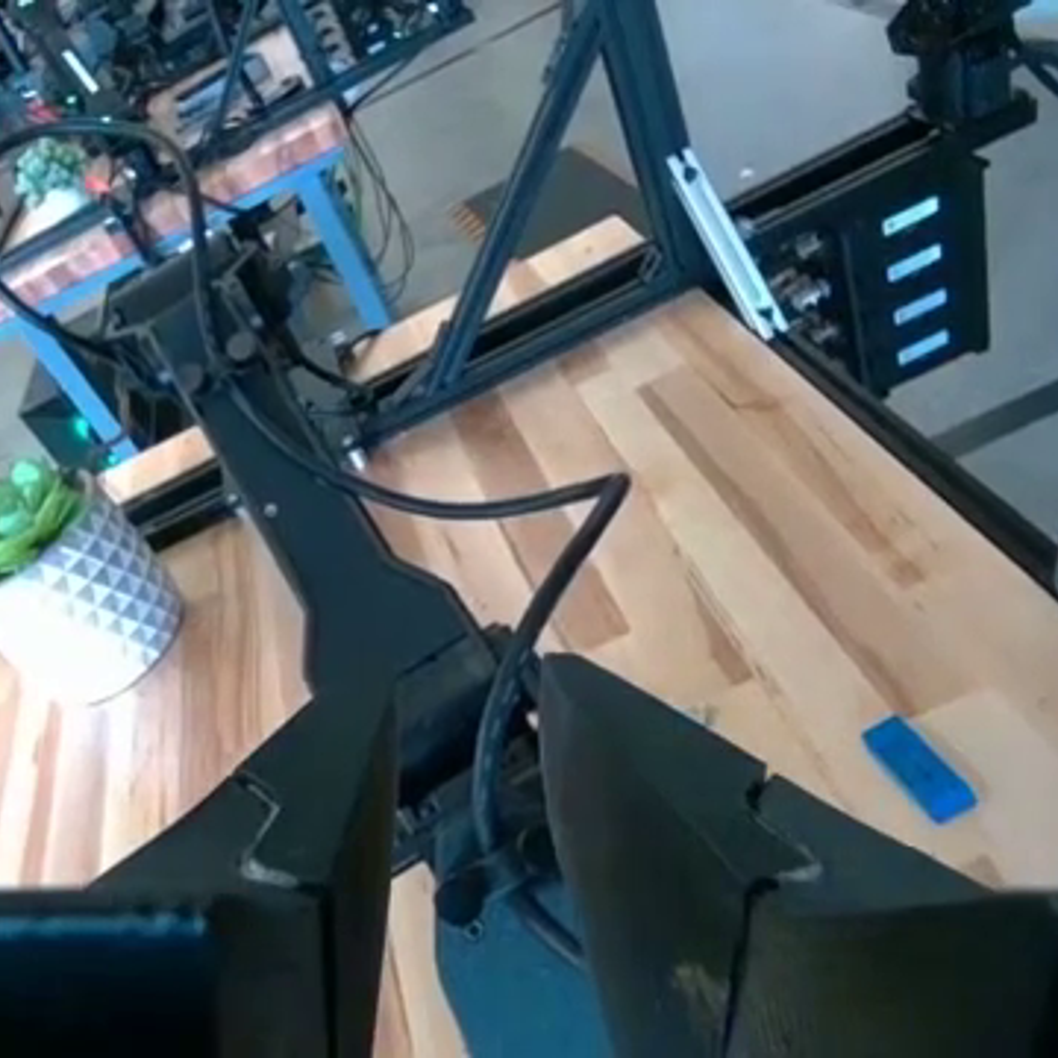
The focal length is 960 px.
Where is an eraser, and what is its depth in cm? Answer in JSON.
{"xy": [924, 774], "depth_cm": 41.9}
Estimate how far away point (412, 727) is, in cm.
31.5
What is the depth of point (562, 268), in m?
0.857
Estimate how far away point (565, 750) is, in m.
0.095
